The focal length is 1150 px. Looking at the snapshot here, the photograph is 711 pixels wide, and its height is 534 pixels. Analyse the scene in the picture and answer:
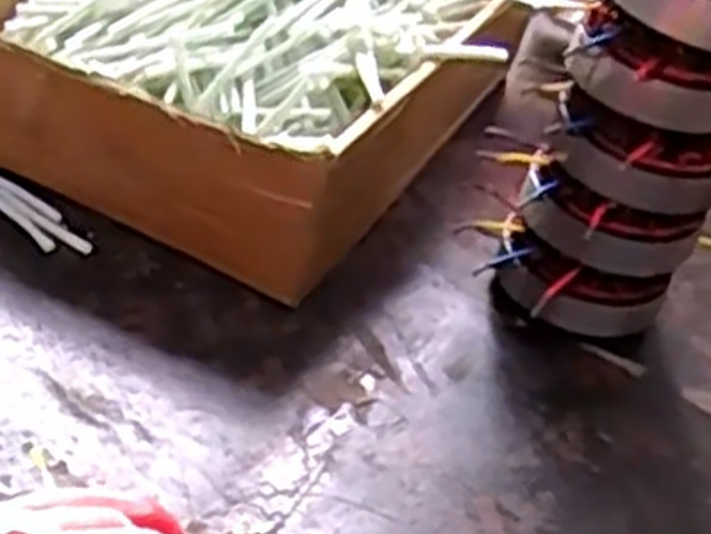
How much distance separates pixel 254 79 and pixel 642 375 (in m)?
0.25

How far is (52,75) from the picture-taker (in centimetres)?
55.6

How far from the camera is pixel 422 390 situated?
21.72 inches

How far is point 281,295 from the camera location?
1.864ft

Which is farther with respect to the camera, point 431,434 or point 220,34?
point 220,34

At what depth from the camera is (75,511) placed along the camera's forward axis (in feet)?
1.23

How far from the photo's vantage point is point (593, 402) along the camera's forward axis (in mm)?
569

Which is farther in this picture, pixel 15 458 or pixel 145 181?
pixel 145 181

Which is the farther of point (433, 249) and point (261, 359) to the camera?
point (433, 249)

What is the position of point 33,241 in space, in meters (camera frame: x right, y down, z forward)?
(-0.165, -0.013, 0.581)

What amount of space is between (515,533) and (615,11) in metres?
0.23

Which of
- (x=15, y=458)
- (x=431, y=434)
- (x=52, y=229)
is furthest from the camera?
(x=52, y=229)

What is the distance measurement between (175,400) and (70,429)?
51 mm

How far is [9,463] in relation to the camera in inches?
18.46

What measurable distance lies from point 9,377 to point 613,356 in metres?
0.30

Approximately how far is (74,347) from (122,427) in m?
0.05

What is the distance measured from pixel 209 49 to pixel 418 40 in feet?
0.38

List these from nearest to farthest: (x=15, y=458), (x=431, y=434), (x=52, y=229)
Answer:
1. (x=15, y=458)
2. (x=431, y=434)
3. (x=52, y=229)

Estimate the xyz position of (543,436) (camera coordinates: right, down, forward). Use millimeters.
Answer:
(87, 79, 542)

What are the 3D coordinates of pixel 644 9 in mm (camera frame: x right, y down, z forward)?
(121, -108, 512)

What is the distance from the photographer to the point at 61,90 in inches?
21.97

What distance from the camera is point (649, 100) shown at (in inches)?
21.87

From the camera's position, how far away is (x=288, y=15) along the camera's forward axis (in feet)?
2.00
